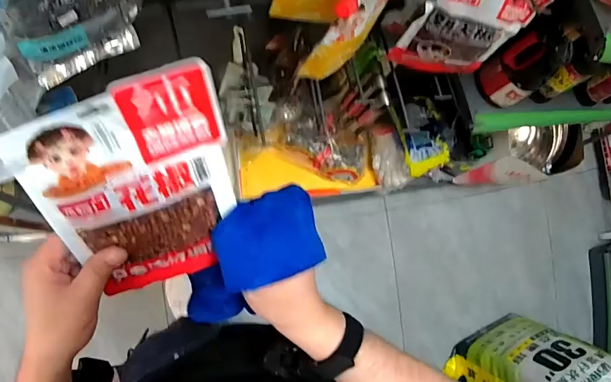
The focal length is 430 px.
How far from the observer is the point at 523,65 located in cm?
65.5

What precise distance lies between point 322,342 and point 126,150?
22.8cm

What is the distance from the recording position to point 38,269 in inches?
10.26

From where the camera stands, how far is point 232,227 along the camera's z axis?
0.311 meters

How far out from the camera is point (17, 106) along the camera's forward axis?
1.485 ft

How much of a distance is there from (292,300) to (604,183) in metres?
1.854

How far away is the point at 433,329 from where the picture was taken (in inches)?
56.21

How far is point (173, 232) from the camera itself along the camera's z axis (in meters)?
0.300

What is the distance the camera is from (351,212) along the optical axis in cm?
143.5

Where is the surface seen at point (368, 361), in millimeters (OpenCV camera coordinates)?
(60, 151, 362)

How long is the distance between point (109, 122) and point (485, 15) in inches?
19.89

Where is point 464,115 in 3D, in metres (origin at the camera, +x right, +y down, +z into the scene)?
(0.305, -0.137, 0.774)

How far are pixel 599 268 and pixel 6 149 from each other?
196.5 centimetres

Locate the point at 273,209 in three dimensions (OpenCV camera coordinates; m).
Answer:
(-0.024, 0.014, 0.326)

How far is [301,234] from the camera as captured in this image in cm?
33.1

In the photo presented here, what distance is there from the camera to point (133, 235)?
0.937 ft
